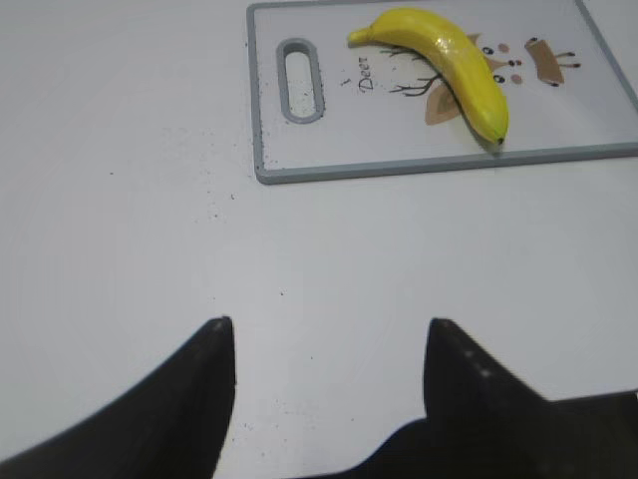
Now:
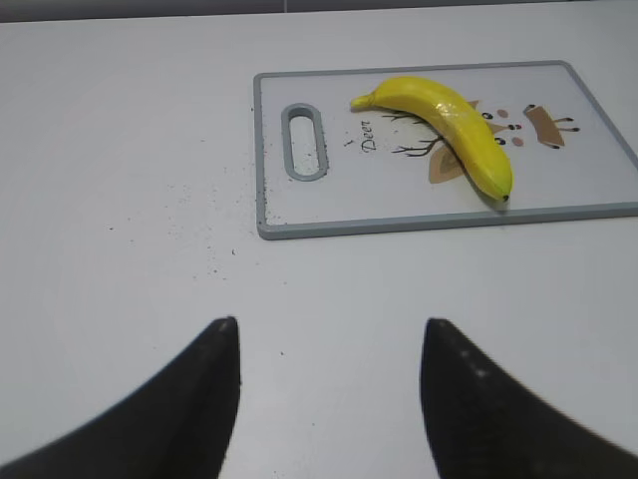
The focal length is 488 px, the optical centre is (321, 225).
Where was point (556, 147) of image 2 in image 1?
[555, 84]
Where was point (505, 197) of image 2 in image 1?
[500, 139]
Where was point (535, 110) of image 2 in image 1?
[537, 44]
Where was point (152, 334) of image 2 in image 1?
[158, 277]
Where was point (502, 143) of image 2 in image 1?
[501, 81]
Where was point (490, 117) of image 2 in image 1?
[491, 52]
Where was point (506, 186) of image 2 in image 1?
[502, 128]
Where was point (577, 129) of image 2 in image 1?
[578, 64]
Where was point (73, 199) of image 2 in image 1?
[71, 143]
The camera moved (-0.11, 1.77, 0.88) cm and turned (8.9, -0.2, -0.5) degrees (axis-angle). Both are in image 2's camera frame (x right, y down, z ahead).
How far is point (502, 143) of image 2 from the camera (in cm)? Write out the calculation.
Match in image 1: (501, 81)
Lens distortion: small
Without the rotation = (501, 81) rotated by (-8.9, 0.2, 0.5) degrees = (498, 162)
Shift in y = 162 − 143 = 19 px
Pixels from centre = 162 − 225 = -63 px
Depth = (focal length × move down − pixels from centre × move ahead) / shift = (488 × 1.77 − (-63) × 0.88) / 19 = (863.76 − (-55.44)) / 19 = 919.2 / 19 = 48.4 cm
